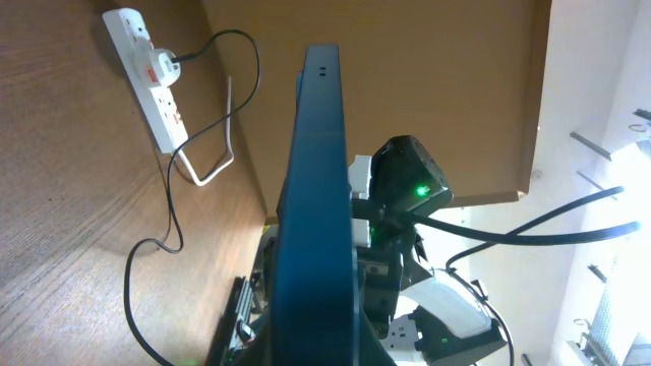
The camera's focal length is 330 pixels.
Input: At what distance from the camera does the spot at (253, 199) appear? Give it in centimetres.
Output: 93.1 centimetres.
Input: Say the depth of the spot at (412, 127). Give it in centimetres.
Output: 88.1 centimetres.
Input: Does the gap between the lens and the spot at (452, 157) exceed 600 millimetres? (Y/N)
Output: Y.
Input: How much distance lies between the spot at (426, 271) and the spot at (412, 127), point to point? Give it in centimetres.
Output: 60.6 centimetres.
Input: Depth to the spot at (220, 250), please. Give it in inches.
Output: 26.4 inches.
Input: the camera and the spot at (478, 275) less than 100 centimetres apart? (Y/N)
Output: N.
